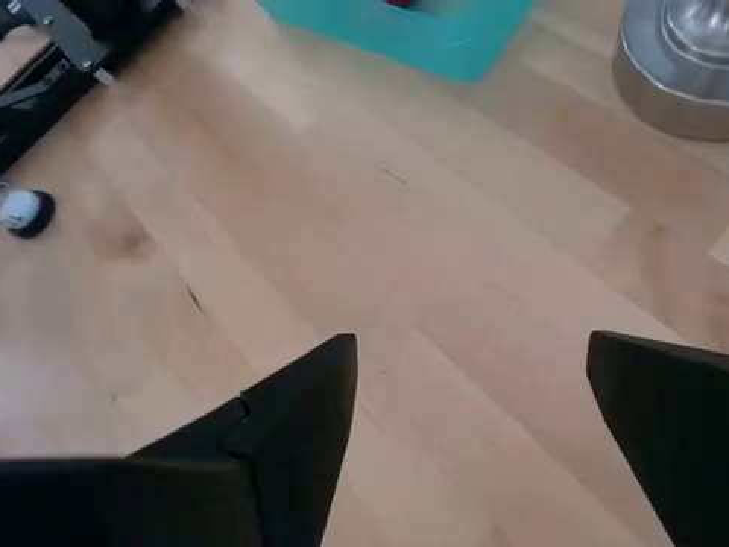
hmm, the teal tray at (403, 28)... left of my hand or right? Use a full sentence. -> To center on the teal tray at (403, 28), the arm must translate left.
how far ahead along the gripper direction is the teal tray at (403, 28)
Report lengths in cm. Use a full sentence. -> In the gripper's forward direction, the gap from the tips to the teal tray at (403, 28) measures 27.4 cm.
